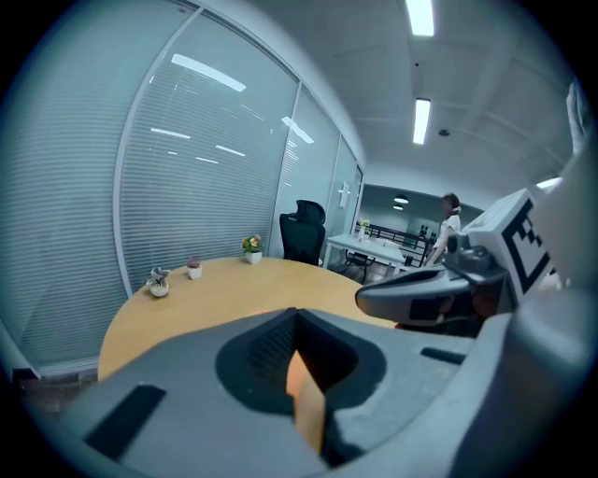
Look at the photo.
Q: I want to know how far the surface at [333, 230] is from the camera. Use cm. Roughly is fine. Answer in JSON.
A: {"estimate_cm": 258}
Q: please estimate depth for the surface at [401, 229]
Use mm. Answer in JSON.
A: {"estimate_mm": 3614}
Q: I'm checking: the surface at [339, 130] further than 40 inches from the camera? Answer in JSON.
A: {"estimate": true}
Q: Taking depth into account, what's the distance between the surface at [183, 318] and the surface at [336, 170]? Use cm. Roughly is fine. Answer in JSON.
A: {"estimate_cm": 243}
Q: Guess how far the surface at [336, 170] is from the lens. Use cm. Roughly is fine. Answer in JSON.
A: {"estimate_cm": 209}
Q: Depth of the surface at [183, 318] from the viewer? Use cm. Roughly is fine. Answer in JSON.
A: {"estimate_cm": 30}
